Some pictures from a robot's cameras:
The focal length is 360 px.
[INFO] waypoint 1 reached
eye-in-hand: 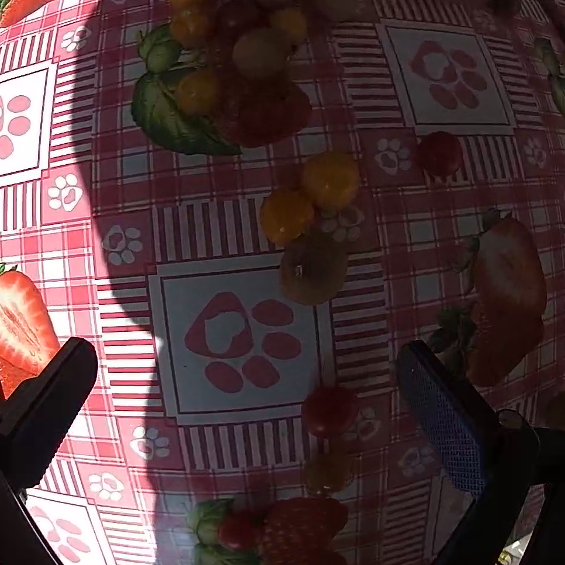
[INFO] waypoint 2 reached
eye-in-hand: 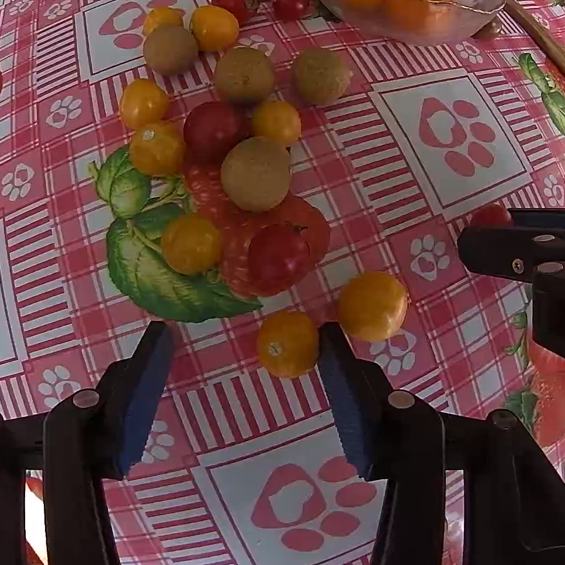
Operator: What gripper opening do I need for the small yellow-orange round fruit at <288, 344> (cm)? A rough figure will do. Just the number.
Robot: 2
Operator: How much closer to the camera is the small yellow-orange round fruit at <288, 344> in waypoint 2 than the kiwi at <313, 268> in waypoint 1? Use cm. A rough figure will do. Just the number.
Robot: 2
